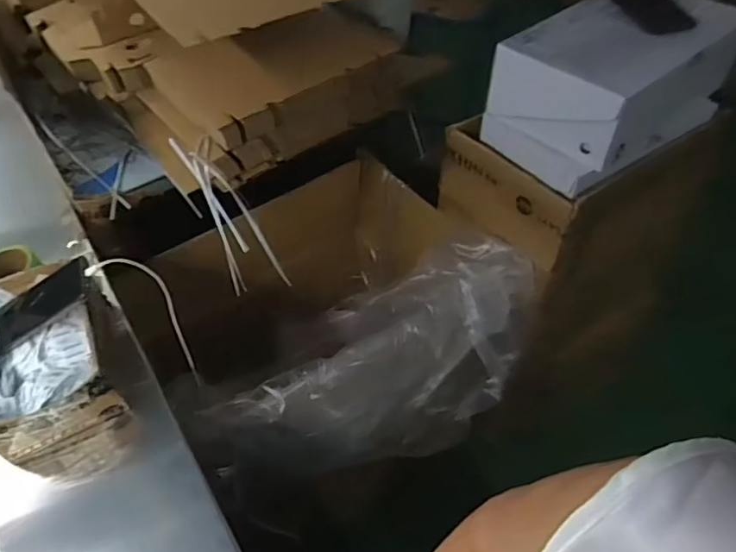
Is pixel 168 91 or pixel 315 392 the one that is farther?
pixel 168 91

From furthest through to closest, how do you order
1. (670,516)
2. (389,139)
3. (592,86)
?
1. (389,139)
2. (592,86)
3. (670,516)

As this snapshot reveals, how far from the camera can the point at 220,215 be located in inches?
38.04

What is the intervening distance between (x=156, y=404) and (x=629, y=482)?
25.87 inches

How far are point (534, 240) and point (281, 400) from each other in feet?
1.607

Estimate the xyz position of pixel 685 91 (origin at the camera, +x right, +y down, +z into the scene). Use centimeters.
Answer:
(49.9, -29.1, 91.3)

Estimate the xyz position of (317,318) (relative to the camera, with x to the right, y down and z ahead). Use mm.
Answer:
(-136, 113, 1484)

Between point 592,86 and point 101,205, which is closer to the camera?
point 592,86

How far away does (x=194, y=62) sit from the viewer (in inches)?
41.19

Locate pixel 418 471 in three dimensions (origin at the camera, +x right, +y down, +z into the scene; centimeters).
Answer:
(9.7, 38.5, 112.7)

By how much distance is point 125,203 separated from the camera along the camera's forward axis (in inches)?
39.89

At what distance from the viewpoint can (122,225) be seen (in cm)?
117.1

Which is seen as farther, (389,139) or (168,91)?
(389,139)

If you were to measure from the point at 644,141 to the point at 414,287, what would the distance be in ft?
1.455

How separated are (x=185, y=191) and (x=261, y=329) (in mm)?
485

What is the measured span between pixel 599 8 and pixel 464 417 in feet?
2.473

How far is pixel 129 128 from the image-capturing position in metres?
1.119

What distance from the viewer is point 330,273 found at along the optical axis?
56.86 inches

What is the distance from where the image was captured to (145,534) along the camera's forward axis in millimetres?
666

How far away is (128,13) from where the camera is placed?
3.629 ft

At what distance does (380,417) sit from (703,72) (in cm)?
77.8

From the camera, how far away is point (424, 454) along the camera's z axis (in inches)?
43.97

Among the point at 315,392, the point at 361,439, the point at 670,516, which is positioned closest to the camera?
the point at 670,516
